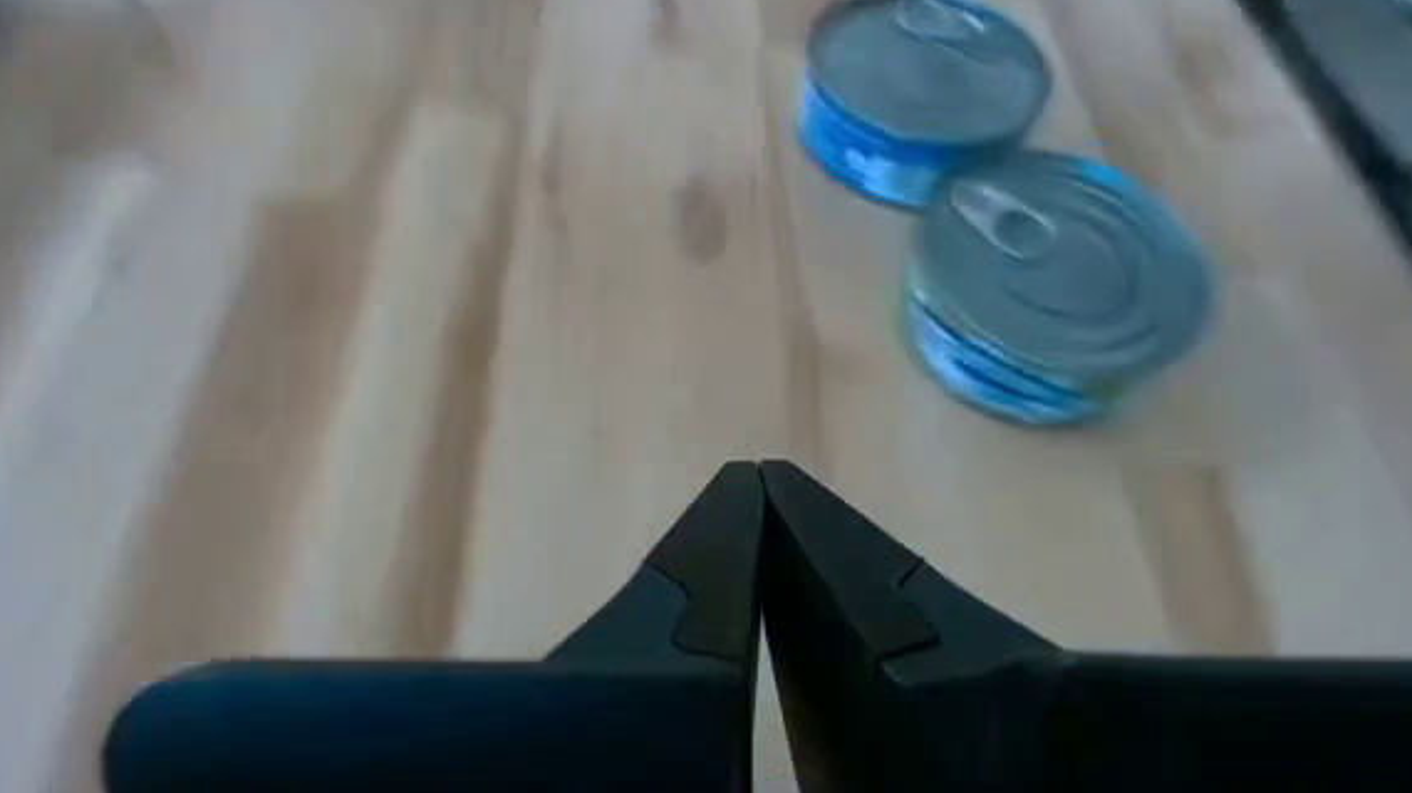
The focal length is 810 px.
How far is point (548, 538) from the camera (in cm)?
21.1
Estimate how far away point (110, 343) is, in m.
0.238
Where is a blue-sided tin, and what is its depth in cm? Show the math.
Position in the image: (925, 85)
Edges: (809, 61), (1023, 133)
Size in pixels = sqrt((1023 - 809)^2 + (133 - 61)^2) = 226 px
True size ≈ 7.6 cm
Depth = focal length * true size / size in pixels = 810 * 7.6 / 226 = 27.2 cm
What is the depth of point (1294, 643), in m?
0.204
